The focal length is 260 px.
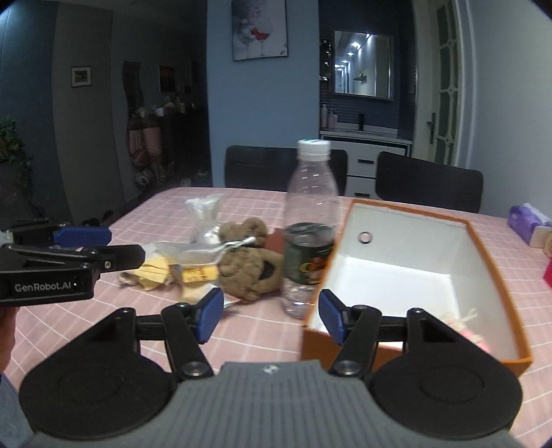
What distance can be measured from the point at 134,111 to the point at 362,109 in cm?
251.8

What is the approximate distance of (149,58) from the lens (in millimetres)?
2415

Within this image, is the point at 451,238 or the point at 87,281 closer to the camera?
the point at 87,281

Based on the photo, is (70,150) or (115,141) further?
(115,141)

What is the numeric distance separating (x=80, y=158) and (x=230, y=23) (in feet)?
5.925

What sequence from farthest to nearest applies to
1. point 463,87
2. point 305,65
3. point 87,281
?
point 305,65 > point 463,87 > point 87,281

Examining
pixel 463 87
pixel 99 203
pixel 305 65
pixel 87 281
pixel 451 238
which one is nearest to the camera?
pixel 87 281

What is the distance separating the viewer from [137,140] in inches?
103.58

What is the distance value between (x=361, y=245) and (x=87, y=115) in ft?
8.648

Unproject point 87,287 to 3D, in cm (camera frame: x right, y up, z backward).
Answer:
(-9.8, -2.9, -10.9)

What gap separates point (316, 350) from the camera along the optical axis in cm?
18.1

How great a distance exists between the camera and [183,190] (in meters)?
0.842

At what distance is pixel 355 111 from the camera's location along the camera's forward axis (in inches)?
89.01

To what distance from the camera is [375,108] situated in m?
2.209

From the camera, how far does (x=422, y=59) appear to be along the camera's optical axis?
4.636ft

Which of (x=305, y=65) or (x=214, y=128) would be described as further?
(x=214, y=128)

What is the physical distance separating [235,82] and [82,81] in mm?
1507

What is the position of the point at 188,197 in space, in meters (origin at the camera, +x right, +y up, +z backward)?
(-0.262, 0.110, -0.775)

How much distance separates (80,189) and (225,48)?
1.827 metres

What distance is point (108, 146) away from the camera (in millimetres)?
2219

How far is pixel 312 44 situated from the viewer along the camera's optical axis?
5.193ft

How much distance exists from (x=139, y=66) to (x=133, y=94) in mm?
383

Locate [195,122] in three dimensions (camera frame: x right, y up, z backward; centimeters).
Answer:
(-108.9, 154.3, -328.1)
